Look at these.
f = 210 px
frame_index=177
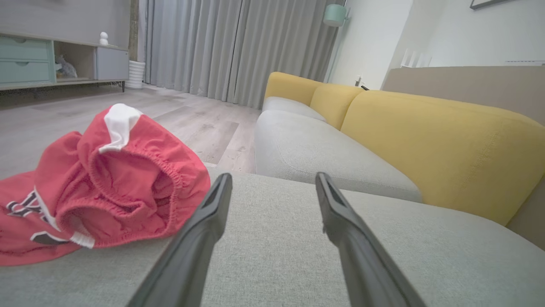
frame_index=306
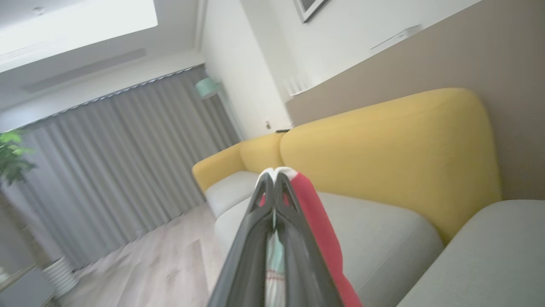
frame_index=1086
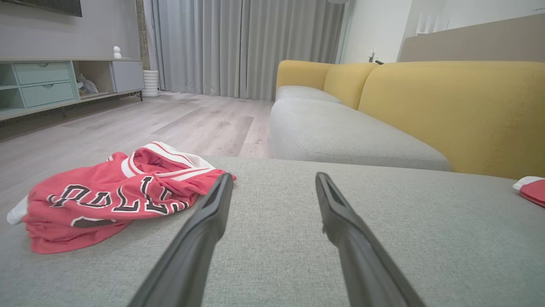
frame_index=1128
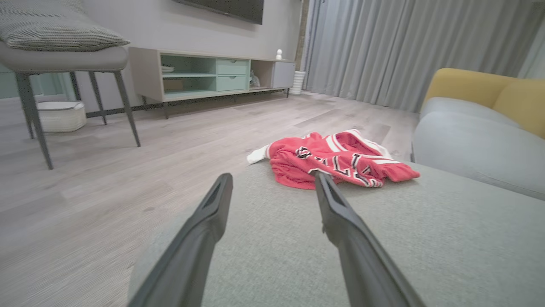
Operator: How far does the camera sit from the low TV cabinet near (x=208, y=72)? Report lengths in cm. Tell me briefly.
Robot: Maybe 193 centimeters.
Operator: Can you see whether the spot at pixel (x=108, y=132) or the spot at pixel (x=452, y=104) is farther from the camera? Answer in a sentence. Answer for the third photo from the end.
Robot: The spot at pixel (x=108, y=132) lies farther out.
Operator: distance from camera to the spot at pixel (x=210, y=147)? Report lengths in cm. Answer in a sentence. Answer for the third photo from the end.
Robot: Its depth is about 349 centimeters.
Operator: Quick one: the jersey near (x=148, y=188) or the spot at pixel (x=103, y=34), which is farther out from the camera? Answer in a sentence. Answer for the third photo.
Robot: The spot at pixel (x=103, y=34) is deeper.
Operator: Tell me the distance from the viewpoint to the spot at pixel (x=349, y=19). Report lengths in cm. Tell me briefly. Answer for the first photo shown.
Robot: Approximately 291 centimeters.
